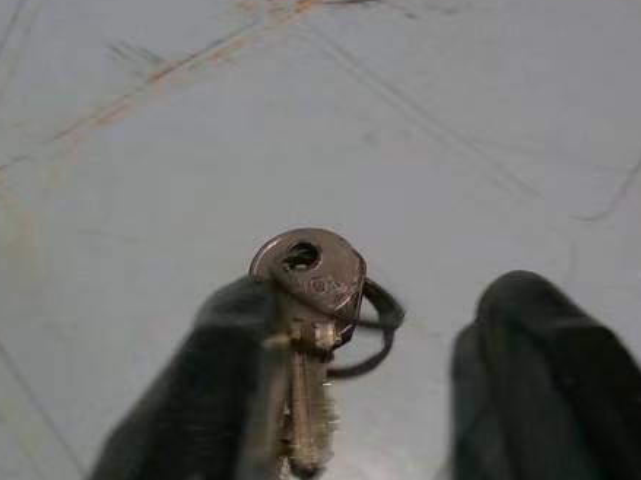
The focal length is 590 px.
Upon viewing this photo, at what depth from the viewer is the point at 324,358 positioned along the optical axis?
0.354ft

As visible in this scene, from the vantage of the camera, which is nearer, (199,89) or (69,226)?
(69,226)

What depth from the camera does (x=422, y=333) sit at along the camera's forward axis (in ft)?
0.359

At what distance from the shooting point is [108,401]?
10.0 cm

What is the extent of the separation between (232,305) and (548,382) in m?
0.049

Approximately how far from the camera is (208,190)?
12.9 cm

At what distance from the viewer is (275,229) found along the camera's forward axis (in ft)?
0.402

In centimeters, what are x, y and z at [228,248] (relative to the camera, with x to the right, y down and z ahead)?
(-1.8, 0.2, 11.9)

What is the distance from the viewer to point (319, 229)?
4.80 inches

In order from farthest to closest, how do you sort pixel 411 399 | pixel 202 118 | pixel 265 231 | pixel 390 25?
pixel 390 25
pixel 202 118
pixel 265 231
pixel 411 399

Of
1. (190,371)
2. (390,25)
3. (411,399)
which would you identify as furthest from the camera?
(390,25)

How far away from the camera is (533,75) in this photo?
0.161 metres

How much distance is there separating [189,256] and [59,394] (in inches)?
1.33

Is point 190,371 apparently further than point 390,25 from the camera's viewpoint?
No

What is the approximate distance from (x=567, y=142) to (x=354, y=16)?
0.233 feet

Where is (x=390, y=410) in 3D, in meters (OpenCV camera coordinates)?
(0.012, 0.030, 0.100)

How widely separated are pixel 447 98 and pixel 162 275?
0.085m

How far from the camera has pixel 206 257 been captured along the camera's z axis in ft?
0.384

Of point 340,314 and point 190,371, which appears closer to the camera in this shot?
point 190,371

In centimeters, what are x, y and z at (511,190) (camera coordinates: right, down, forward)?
(4.4, -1.1, 13.4)

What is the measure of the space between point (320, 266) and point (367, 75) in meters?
0.064

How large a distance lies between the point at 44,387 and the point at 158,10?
112 millimetres

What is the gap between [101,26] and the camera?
0.164m
